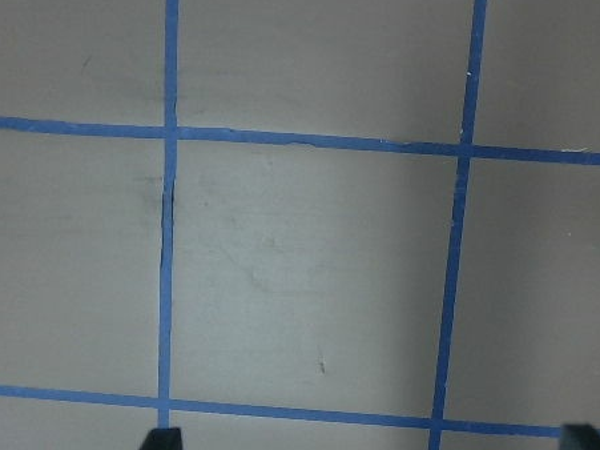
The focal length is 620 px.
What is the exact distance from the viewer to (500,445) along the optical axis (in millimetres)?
537

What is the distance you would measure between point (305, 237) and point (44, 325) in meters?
0.241

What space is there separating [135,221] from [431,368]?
0.926ft

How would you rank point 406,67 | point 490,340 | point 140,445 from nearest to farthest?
1. point 406,67
2. point 490,340
3. point 140,445

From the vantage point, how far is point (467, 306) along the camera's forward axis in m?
0.517

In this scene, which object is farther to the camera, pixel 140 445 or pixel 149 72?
pixel 140 445

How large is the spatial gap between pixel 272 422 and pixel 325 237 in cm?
17.3

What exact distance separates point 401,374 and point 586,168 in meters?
0.231

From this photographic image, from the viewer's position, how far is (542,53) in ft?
1.565

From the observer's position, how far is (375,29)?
0.482 meters

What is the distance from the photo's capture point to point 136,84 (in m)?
0.503

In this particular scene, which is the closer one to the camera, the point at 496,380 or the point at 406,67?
the point at 406,67

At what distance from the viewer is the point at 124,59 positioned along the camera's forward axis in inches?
19.67

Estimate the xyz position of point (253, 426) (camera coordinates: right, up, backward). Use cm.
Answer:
(-4.1, -17.9, -54.9)

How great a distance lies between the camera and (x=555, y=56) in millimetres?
476

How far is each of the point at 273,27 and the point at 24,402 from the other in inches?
15.51

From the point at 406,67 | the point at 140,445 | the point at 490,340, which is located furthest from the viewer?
the point at 140,445

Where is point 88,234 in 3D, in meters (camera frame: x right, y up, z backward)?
(-0.179, -0.008, -0.528)

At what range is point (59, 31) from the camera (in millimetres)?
499

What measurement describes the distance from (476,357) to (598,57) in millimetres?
264

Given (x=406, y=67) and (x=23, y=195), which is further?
(x=23, y=195)

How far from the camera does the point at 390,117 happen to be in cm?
49.4

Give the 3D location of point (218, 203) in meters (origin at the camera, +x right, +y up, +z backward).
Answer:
(-0.068, 0.018, -0.516)
